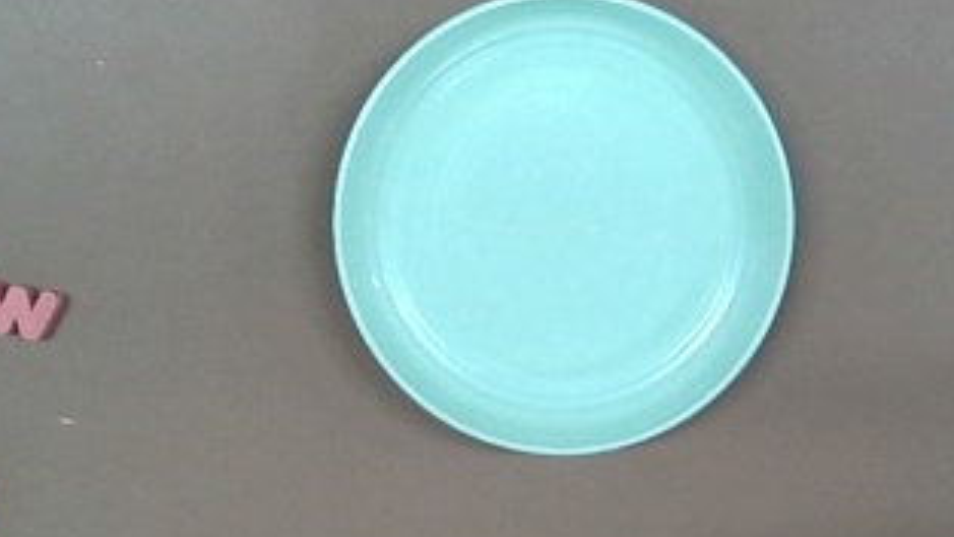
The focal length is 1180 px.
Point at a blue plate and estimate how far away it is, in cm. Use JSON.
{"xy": [562, 187], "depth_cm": 52.3}
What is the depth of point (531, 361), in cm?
54.2
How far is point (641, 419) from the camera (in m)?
0.537
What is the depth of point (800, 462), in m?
0.563
